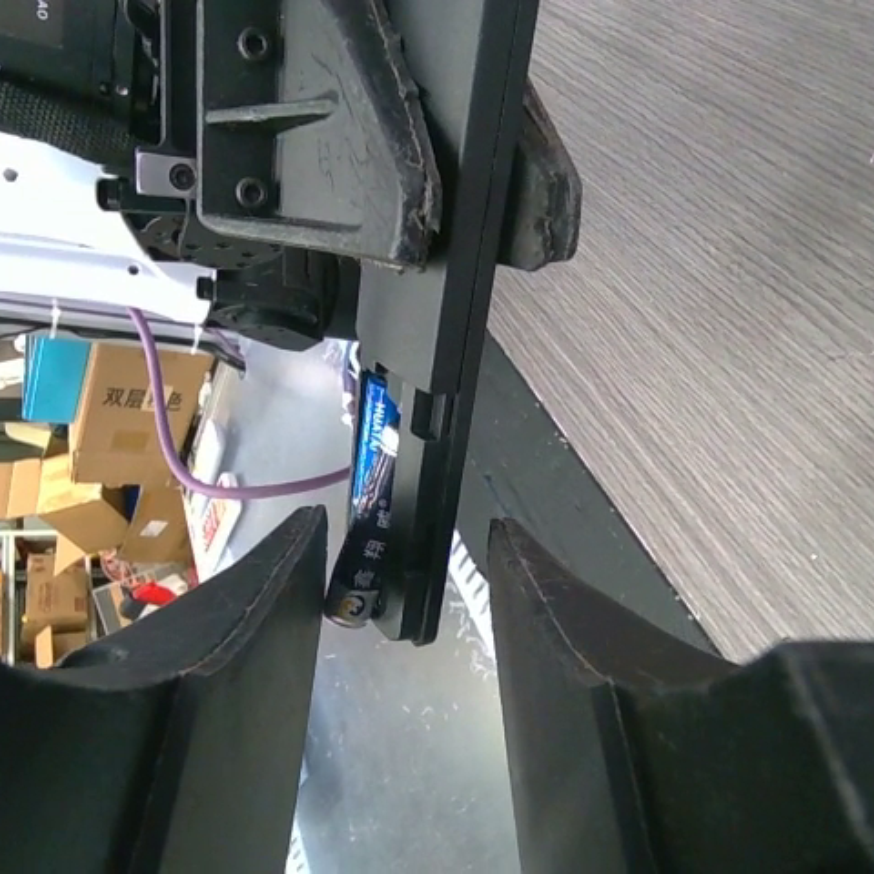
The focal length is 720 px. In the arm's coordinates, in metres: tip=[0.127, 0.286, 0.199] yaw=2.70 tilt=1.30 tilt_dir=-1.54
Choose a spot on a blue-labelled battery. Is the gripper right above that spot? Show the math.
Blue-labelled battery: pixel (354, 590)
Going straight down, the gripper lands at: (863, 535)
Offset right in the picture ~ 0.002 m
Offset up in the picture ~ -0.014 m
Picture right, in the arm's axes = (cos(yaw), sin(yaw)) = (cos(2.70), sin(2.70)) = (-0.904, 0.427)
Picture up, in the arm's axes = (-sin(yaw), cos(yaw)) = (-0.427, -0.904)
Move = offset right * picture right + offset up * picture up = 0.002 * (-0.904, 0.427) + (-0.014) * (-0.427, -0.904) = (0.004, 0.014) m
Goal = tip + move = (0.127, 0.286) + (0.004, 0.014) = (0.131, 0.300) m
Distance to move = sqrt(0.004**2 + 0.014**2) = 0.015 m
Lined up (within 0.02 m)? 0.015 < 0.02, so yes
